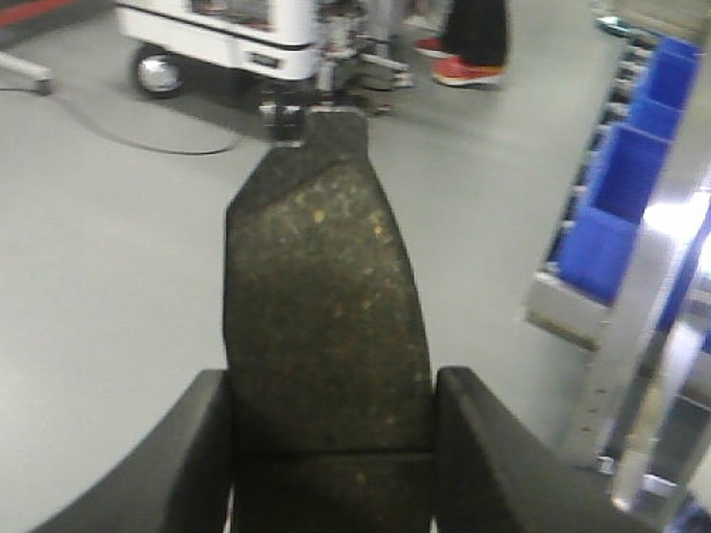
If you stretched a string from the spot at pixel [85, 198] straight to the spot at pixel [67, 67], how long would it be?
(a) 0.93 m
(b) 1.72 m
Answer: (a) 0.93 m
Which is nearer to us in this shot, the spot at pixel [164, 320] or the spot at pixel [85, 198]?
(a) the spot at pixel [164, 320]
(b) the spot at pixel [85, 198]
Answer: (a) the spot at pixel [164, 320]
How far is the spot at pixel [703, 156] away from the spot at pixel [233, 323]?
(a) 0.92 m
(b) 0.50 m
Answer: (a) 0.92 m
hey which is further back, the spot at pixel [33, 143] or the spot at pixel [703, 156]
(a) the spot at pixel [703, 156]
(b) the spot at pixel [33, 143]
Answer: (b) the spot at pixel [33, 143]
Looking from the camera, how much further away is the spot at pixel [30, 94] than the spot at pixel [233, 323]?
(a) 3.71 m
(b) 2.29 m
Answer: (b) 2.29 m
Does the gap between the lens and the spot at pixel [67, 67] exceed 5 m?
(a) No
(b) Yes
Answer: (a) No
